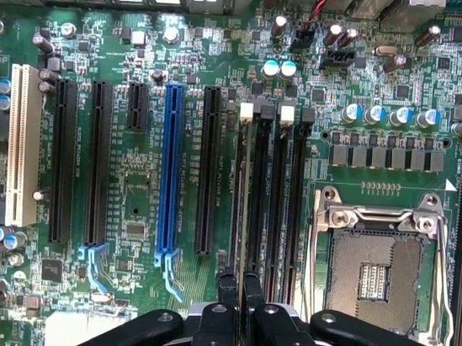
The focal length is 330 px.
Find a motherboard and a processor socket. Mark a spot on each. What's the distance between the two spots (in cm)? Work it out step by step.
Motherboard: pixel (135, 194), depth ≈ 18.9 cm
Processor socket: pixel (380, 270), depth ≈ 18.3 cm
Difference in the image plane ≈ 14.4 cm
Depth difference = 18.9 − 18.3 = 0.6 cm
Straight-line distance = √(difference in the image plane² + depth difference²) = √(14.4² + 0.6²) = 14.4 cm
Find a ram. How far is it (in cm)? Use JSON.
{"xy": [242, 203], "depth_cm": 18.3}
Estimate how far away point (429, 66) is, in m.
0.180
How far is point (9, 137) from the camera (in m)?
0.174
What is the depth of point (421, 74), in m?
0.180
